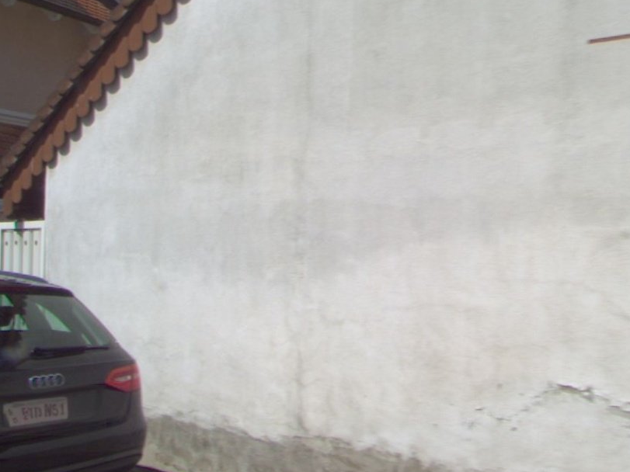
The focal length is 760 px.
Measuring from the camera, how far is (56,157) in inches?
256

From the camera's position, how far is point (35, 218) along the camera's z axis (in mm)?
7204

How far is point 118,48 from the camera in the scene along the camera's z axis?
19.3 ft

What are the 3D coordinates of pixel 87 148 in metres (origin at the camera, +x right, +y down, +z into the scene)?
(-1.77, -0.66, 6.27)

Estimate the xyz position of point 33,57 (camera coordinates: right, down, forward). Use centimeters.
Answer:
(-420, -260, 1209)

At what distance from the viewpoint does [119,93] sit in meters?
5.98

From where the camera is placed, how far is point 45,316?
17.9ft

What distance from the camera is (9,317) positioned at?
16.8ft

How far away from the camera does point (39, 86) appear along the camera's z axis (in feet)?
39.9

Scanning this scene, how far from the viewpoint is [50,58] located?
485 inches

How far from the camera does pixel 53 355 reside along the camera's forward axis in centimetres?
428

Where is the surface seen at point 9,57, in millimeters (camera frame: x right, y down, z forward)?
(-4431, -2538, 11810)
